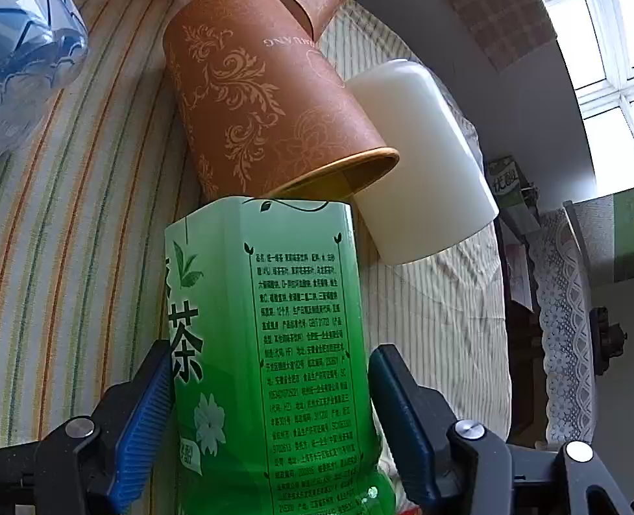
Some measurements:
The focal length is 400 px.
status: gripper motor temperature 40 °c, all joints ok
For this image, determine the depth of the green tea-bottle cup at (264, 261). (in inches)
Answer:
It's roughly 3.7 in from the lens.
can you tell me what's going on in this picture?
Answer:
a gripper with two dark jaws is reaching around a green bottle on a cloth-covered table, with other items nearby and a window in the background.
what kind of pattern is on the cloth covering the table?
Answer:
the cloth has a striped pattern.
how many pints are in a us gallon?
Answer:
8 pints
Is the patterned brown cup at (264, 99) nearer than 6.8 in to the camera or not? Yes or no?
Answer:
yes
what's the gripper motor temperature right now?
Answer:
40 °c
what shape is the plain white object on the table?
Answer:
it's roughly a cylinder with rounded edges.
